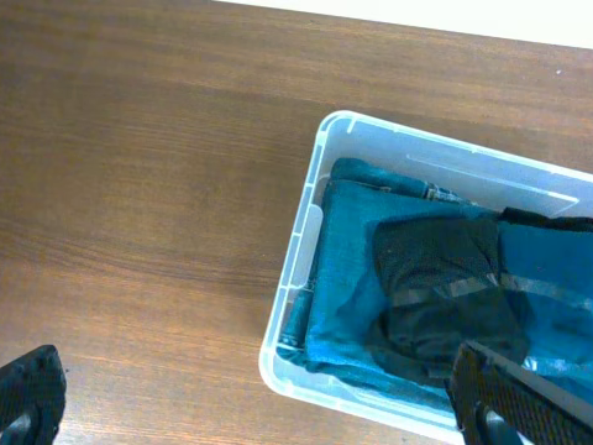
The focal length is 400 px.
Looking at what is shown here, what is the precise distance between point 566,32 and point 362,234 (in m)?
0.46

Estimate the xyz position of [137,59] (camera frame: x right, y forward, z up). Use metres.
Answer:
(-0.227, 0.555, 0.233)

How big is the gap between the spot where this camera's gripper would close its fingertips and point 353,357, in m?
0.30

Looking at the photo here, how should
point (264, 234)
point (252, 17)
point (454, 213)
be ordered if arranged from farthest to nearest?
1. point (252, 17)
2. point (264, 234)
3. point (454, 213)

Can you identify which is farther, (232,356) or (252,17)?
(252,17)

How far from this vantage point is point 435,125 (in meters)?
0.57

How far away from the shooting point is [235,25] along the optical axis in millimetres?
582

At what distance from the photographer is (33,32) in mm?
553

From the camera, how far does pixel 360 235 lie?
0.42 metres

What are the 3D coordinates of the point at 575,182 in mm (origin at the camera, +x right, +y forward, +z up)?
(281, 428, 41)

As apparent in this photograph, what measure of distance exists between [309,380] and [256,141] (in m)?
0.31

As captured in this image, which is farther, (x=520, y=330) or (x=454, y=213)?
(x=454, y=213)

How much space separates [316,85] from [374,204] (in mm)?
228

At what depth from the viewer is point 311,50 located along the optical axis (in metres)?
0.58

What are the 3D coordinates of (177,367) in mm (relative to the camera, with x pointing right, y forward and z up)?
(-141, 460, -171)

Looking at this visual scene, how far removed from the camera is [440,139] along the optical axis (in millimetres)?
416

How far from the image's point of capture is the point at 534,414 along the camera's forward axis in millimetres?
72

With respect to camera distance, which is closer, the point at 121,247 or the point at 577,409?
the point at 577,409

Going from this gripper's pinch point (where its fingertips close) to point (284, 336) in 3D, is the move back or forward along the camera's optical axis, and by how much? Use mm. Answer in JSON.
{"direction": "forward", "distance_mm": 301}

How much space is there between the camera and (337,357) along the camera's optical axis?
0.38m

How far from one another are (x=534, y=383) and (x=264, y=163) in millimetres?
478

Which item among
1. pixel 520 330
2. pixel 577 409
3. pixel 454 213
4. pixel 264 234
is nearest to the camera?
pixel 577 409

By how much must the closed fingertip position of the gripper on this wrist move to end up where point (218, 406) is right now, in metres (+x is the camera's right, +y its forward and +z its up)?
(-0.082, 0.360, -0.178)

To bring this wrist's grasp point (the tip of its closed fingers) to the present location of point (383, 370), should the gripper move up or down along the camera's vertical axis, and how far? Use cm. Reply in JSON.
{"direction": "down", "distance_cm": 10.1}

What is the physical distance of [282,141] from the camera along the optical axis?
21.37 inches

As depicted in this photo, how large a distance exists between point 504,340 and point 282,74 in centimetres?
42.5

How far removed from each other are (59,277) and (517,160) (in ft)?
1.75
